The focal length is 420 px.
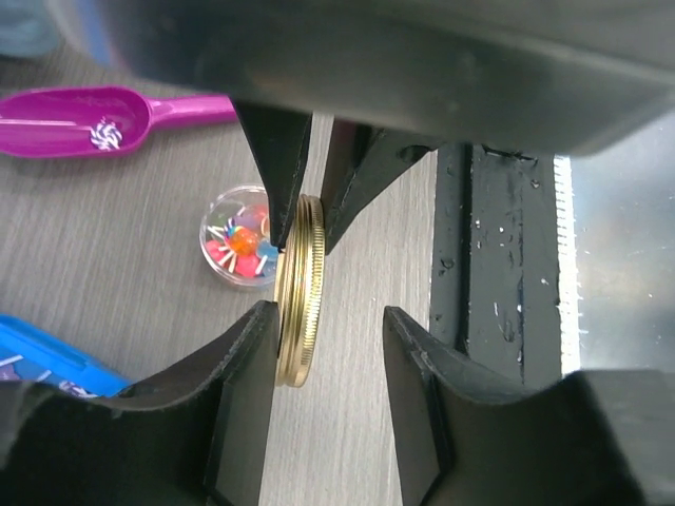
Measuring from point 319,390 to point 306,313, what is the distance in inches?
9.85

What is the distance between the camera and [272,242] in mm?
166

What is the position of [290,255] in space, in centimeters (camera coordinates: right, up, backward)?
(-1.7, 0.0, -15.0)

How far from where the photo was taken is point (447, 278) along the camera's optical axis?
1.454ft

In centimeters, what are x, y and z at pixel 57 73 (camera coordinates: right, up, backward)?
(-26.9, 17.4, -39.2)

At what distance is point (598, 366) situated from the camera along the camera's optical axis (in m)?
0.435

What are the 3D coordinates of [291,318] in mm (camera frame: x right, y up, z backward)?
(-16, -22, -142)

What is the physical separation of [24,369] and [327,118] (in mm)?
353

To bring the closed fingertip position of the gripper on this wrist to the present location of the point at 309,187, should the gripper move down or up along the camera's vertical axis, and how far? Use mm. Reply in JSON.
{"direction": "up", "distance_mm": 87}

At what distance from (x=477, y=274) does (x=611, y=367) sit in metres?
0.177

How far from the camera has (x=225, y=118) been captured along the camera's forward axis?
399 millimetres

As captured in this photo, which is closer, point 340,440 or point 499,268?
point 340,440

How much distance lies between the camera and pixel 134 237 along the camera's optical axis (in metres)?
0.369

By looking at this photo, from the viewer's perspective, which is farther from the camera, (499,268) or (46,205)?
(499,268)

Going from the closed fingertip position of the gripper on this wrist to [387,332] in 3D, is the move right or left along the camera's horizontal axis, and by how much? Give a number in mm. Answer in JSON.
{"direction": "right", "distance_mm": 18}

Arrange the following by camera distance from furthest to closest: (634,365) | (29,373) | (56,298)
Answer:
(634,365) → (56,298) → (29,373)

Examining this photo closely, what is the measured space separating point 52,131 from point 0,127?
0.111ft

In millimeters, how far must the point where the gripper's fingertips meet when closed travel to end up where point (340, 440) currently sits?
258

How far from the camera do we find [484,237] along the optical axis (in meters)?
0.447

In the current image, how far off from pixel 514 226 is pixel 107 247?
41.0cm

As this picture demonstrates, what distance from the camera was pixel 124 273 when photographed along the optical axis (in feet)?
1.180

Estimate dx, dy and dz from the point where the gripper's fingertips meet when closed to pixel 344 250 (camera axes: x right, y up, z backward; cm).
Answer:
(0.9, 2.3, -25.9)

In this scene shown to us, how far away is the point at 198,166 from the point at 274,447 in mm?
267

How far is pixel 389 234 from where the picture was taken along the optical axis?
42.4cm

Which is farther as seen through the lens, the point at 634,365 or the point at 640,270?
the point at 640,270

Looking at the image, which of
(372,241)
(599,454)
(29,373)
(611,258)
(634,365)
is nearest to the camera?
(599,454)

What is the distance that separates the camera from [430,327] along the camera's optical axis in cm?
42.6
